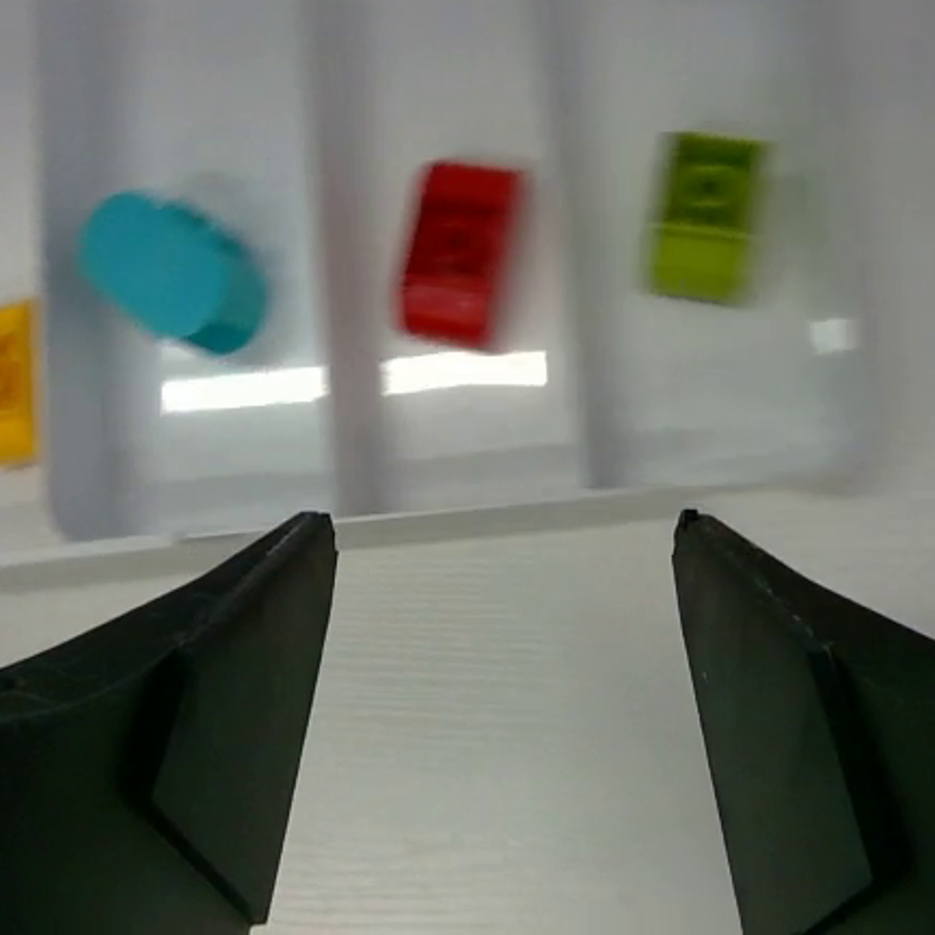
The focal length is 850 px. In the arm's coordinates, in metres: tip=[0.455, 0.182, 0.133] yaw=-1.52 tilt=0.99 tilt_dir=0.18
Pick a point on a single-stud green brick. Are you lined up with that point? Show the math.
Single-stud green brick: at (711, 184)
Going straight down, the gripper lands at: (588, 525)
Offset right in the picture: about 0.042 m
Offset up in the picture: about 0.102 m
Picture right, in the arm's axes = (cos(yaw), sin(yaw)) = (cos(-1.52), sin(-1.52)) = (0.051, -0.999)
Picture up, in the arm's axes = (-sin(yaw), cos(yaw)) = (0.999, 0.051)
Move = offset right * picture right + offset up * picture up = 0.042 * (0.051, -0.999) + 0.102 * (0.999, 0.051) = (0.104, -0.037) m
New position = tip + move = (0.455, 0.182) + (0.104, -0.037) = (0.559, 0.145) m
Length of the move = sqrt(0.104^2 + (-0.037)^2) = 0.110 m
Lined up (within 0.02 m)? 0.110 >= 0.02, so no
